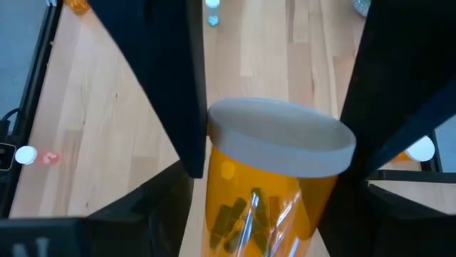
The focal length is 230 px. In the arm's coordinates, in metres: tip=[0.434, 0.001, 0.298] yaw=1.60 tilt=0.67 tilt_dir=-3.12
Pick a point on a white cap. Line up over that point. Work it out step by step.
White cap: at (283, 138)
Where the gripper would land: (249, 167)
Gap right in the picture: about 0.005 m
Gap up in the picture: about 0.001 m
Picture right, in the arm's axes = (cos(yaw), sin(yaw)) = (cos(1.60), sin(1.60)) = (-0.029, 1.000)
Picture up, in the arm's axes = (-sin(yaw), cos(yaw)) = (-1.000, -0.029)
Move = gap right * picture right + gap up * picture up = 0.005 * (-0.029, 1.000) + 0.001 * (-1.000, -0.029) = (-0.001, 0.005) m
Goal = tip + move = (0.434, 0.001) + (-0.001, 0.005) = (0.433, 0.006) m
Length of the move = sqrt((-0.001)^2 + 0.005^2) = 0.005 m
Lined up before the move (within 0.02 m)? 0.005 < 0.02, so yes
